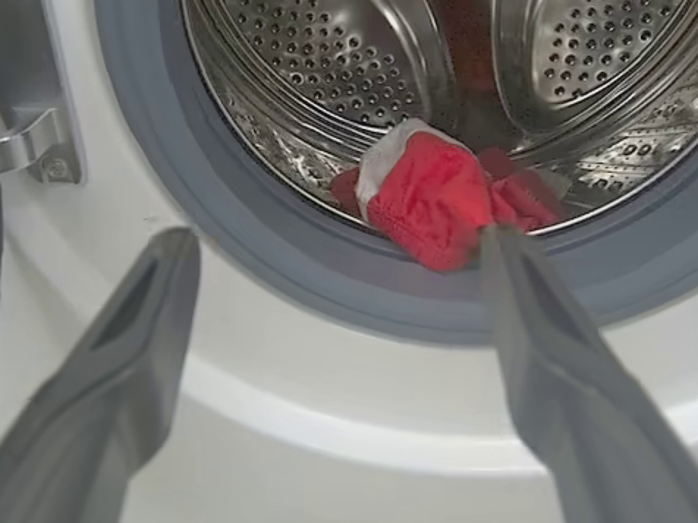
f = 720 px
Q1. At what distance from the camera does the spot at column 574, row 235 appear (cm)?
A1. 42.8 cm

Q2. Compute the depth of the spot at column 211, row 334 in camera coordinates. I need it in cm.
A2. 41.6 cm

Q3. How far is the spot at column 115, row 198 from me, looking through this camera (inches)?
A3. 14.5 in

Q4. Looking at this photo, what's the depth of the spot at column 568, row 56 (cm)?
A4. 68.6 cm

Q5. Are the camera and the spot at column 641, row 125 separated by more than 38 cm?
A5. yes

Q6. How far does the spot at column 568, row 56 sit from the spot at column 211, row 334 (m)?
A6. 0.463 m

